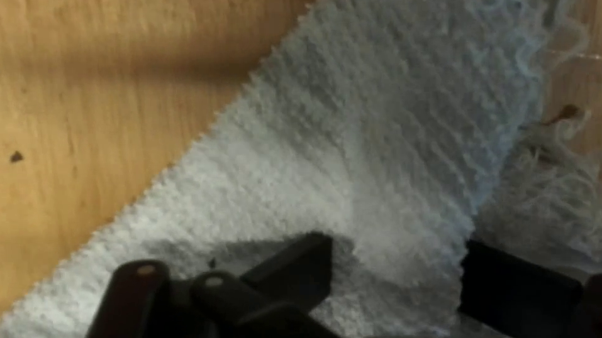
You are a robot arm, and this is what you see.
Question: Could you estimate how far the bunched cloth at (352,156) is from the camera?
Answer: Approximately 5.4 in.

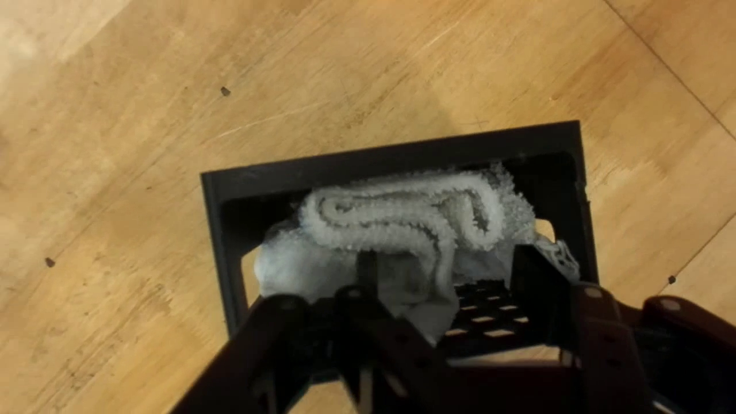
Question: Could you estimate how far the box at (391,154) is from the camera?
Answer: Approximately 5.7 in.

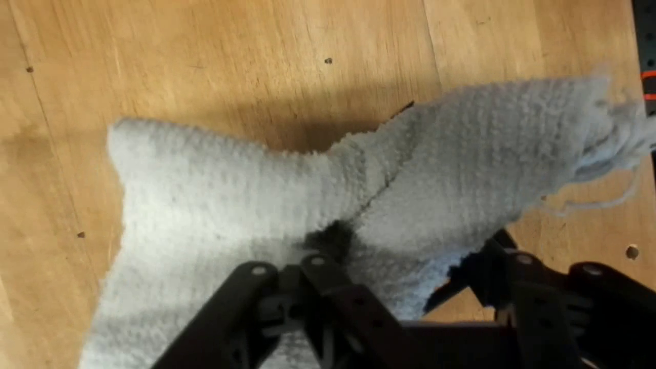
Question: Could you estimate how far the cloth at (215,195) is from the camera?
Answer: Approximately 5.6 in.

